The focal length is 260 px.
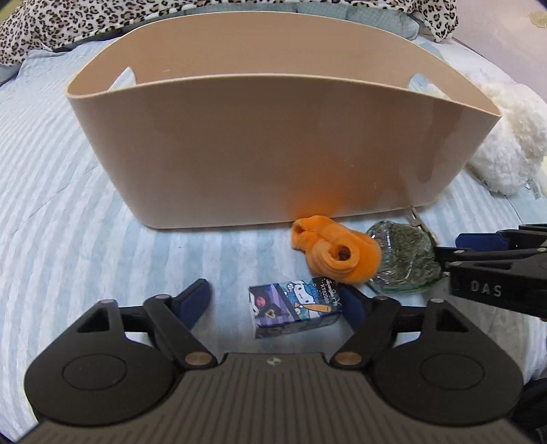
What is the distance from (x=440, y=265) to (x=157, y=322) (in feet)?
0.582

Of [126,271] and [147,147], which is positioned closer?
[147,147]

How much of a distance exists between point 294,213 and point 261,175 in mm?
47

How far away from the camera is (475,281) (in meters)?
0.108

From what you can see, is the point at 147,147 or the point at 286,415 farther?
the point at 147,147

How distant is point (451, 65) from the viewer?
1.543ft

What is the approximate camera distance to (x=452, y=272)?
12.3 cm

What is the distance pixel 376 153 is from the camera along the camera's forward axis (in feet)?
0.418

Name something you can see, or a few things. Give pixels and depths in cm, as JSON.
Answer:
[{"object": "small cartoon-printed box", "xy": [295, 305], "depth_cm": 13.0}, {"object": "blue-and-white striped bedcover", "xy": [68, 222], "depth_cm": 16.1}, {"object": "beige plastic basket", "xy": [267, 146], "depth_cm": 11.4}, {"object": "orange cloth", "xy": [333, 251], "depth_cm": 13.9}]

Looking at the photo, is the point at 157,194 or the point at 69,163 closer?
the point at 157,194

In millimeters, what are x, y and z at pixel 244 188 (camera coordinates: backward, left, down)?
(-139, 16, -19)

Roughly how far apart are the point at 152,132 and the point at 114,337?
8.2 centimetres

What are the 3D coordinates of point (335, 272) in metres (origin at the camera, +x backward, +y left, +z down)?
(-0.134, -0.033, 0.026)

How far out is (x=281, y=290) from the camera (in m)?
0.134

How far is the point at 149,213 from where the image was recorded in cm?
14.9

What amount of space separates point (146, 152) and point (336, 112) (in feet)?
0.286

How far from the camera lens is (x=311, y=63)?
252 millimetres

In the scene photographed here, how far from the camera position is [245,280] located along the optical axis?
158 mm
